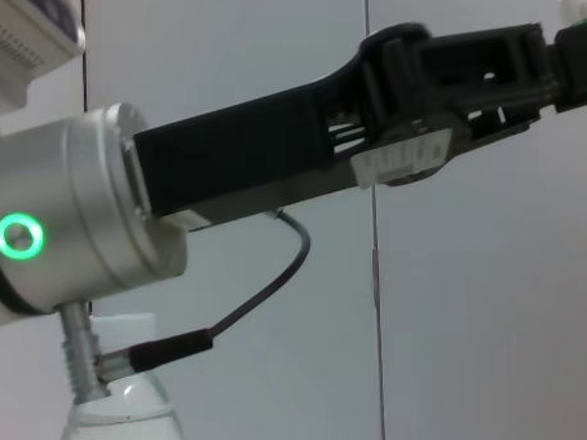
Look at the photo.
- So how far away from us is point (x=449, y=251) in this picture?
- 582 millimeters
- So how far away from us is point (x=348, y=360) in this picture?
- 649 millimeters
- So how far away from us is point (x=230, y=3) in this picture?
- 756 millimeters
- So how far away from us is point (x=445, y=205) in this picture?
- 585 millimeters
